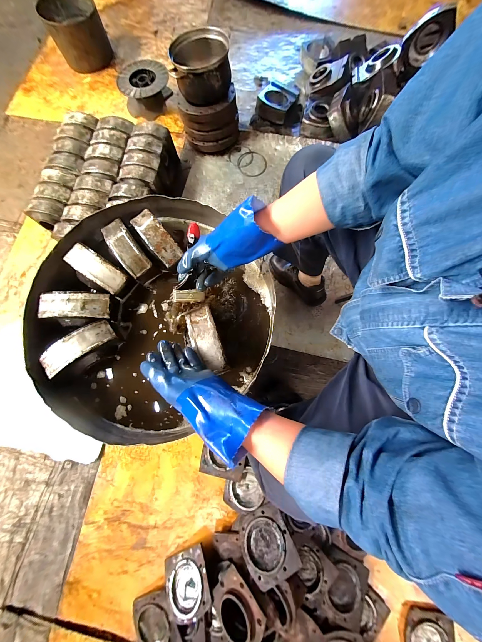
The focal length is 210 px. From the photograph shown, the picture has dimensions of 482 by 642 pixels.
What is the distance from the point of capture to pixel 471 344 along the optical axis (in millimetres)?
179

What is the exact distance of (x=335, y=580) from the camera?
0.757 metres

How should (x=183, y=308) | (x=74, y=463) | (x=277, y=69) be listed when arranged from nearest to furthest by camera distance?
1. (x=183, y=308)
2. (x=74, y=463)
3. (x=277, y=69)

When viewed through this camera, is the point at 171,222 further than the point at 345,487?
Yes

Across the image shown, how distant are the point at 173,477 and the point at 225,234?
915 mm

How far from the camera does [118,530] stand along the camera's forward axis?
0.826m

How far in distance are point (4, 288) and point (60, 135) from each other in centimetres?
73.0

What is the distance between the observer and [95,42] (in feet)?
3.800

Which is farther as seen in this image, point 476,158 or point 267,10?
point 267,10

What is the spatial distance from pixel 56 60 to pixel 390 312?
7.372 ft

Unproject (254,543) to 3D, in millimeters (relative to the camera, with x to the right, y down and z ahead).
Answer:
(45, 726, 698)

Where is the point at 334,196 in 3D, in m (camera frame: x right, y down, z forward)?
(0.139, -0.185, 0.318)

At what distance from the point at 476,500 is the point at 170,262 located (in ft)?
1.953

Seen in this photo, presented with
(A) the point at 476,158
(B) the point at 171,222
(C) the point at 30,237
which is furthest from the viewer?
(C) the point at 30,237

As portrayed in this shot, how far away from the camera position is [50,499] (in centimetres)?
83.7

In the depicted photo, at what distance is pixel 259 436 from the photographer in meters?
0.302

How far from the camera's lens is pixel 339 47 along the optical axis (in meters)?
1.123

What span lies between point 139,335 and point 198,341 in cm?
19.7

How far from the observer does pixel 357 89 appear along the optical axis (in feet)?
3.393

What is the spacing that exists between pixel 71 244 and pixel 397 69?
161.9cm

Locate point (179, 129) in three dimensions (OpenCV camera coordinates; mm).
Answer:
(-321, -997, 1113)

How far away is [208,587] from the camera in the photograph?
0.716 m

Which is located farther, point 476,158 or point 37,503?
point 37,503
